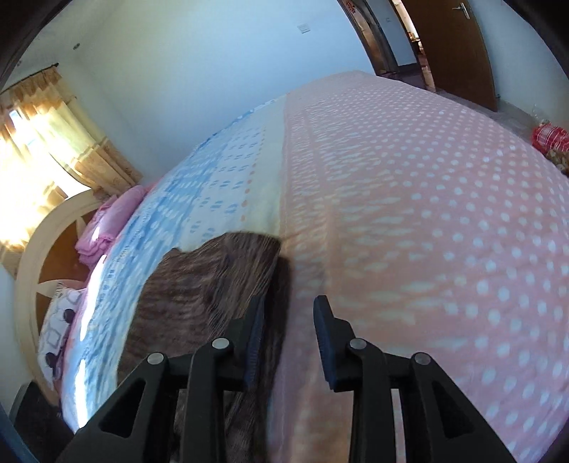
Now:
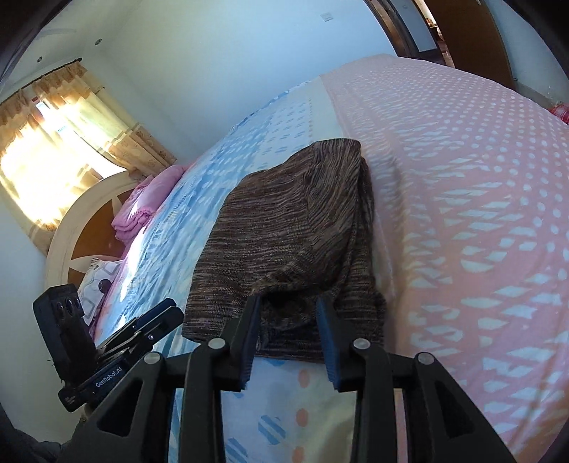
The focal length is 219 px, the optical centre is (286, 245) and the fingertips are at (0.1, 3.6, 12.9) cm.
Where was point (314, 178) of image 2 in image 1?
[217, 295]
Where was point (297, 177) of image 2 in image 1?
[202, 283]
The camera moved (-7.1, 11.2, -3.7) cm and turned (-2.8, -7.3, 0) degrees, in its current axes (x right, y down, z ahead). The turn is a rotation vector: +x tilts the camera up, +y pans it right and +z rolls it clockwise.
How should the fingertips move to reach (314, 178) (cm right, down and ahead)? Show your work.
In image 1: (217, 295)
Lens distortion: small
Corrected for the turn = (217, 295) rotated by (2.8, 7.3, 0) degrees = (247, 282)
Parallax in y = 282 − 178 = 104 px
Pixels from centre = 282 − 245 = 37 px
Depth = (focal length × move down − pixels from centre × move ahead) / parallax = (219 × 11.2 − 37 × (-3.7)) / 104 = (2452.8 − (-136.9)) / 104 = 2589.7 / 104 = 24.9 cm
Right of the camera ≈ 3.3 cm
Down from the camera ≈ -7.9 cm
Offset = (right, down, depth) − fingertips = (3.3, -7.9, 24.9) − (0.1, 3.6, 12.9) = (3.2, -11.5, 12.0) cm
Between the fingers? no
